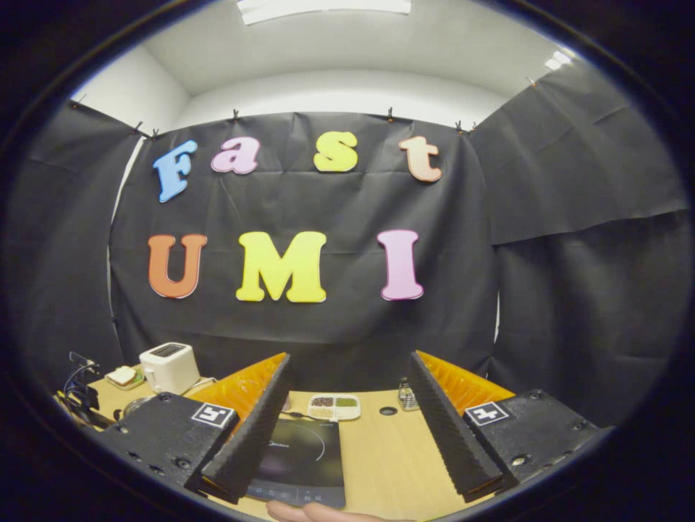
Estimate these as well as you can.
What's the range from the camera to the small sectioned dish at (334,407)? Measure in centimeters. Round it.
I'd say 57 cm.
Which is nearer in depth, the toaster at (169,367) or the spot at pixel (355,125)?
The toaster at (169,367) is in front.
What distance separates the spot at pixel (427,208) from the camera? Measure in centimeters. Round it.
91 cm.
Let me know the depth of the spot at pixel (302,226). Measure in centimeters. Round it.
Close to 90 cm.
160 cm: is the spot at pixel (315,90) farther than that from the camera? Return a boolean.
false
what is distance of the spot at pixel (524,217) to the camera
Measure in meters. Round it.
I'd say 0.67 m.
